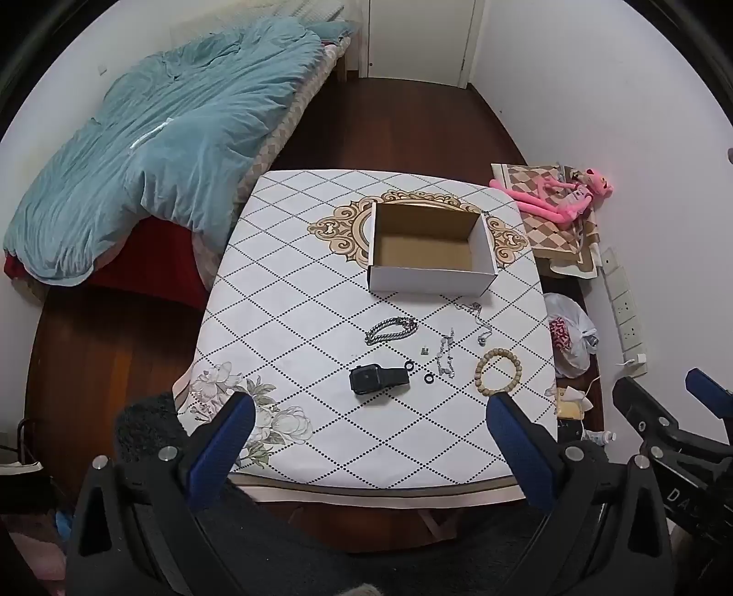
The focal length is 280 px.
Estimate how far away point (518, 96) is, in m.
1.096
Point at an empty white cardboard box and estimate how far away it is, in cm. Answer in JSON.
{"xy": [430, 250], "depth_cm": 45.8}
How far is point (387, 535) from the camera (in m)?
0.617
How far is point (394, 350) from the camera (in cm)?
38.8
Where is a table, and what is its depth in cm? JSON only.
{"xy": [298, 435], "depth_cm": 33.5}
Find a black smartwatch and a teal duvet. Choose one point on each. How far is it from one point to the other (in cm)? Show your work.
Black smartwatch: at (375, 378), depth ≈ 32.4 cm
Teal duvet: at (151, 151), depth ≈ 33.9 cm
Gap in the image plane ≈ 55.7 cm
Depth gap = 33.9 - 32.4 = 1.5 cm
Total distance = √(gap in the image plane² + depth gap²) = √(55.7² + 1.5²) = 55.7 cm
